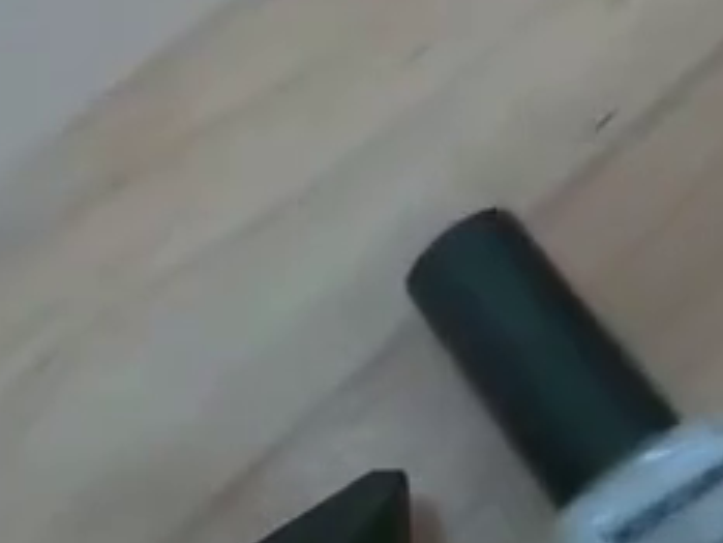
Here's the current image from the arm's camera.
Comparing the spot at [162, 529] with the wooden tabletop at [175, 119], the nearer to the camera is the spot at [162, 529].
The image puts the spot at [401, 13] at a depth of 142 millimetres.
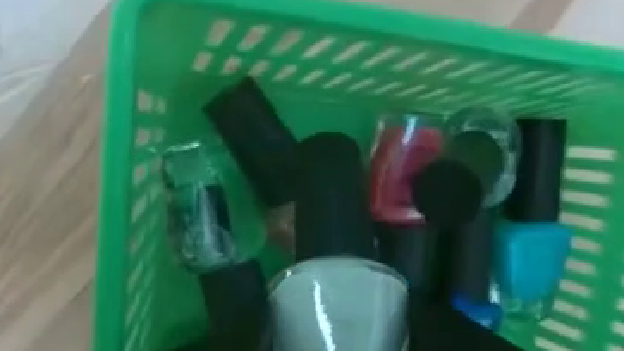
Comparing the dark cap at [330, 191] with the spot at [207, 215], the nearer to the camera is the dark cap at [330, 191].
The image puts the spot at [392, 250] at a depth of 158 millimetres.
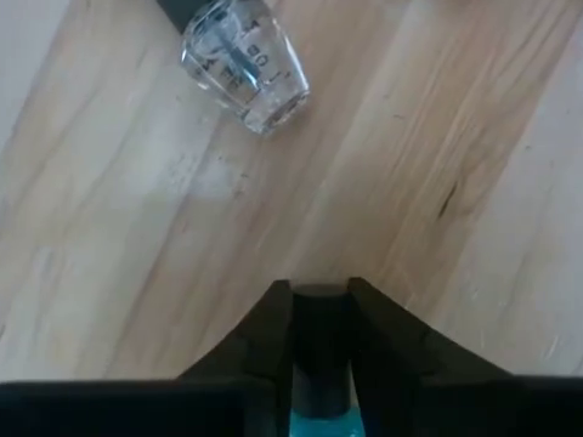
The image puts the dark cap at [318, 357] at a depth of 92 millimetres.
